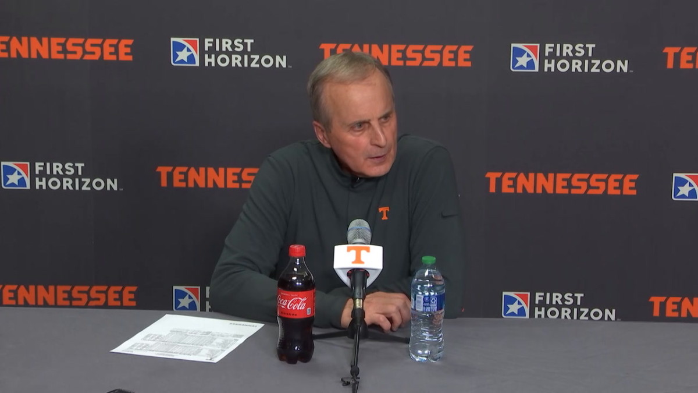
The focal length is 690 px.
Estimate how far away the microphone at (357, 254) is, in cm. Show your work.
Edge pixels: (357, 218), (357, 299)
Actual size across the line of sight: about 15.4 cm
Size in the image = 299 - 218 = 81 px
Depth = focal length * actual size / size in the image = 690 * 15.4 / 81 = 131.2 cm
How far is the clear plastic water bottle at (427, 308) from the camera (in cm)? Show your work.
Edge pixels: (428, 256), (425, 362)
Actual size across the line of sight: about 22.3 cm
Size in the image = sqrt((428 - 425)^2 + (362 - 256)^2) = 106 px
Depth = focal length * actual size / size in the image = 690 * 22.3 / 106 = 145.2 cm
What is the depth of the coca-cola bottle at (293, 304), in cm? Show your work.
Edge pixels: (296, 244), (296, 363)
Actual size across the line of sight: about 23.8 cm
Size in the image = 363 - 244 = 119 px
Depth = focal length * actual size / size in the image = 690 * 23.8 / 119 = 138.0 cm
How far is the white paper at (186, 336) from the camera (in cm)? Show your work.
Edge pixels: (110, 351), (263, 324)
Actual size across the line of sight: about 33.8 cm
Size in the image = sqrt((263 - 110)^2 + (351 - 324)^2) = 155 px
Depth = focal length * actual size / size in the image = 690 * 33.8 / 155 = 150.5 cm
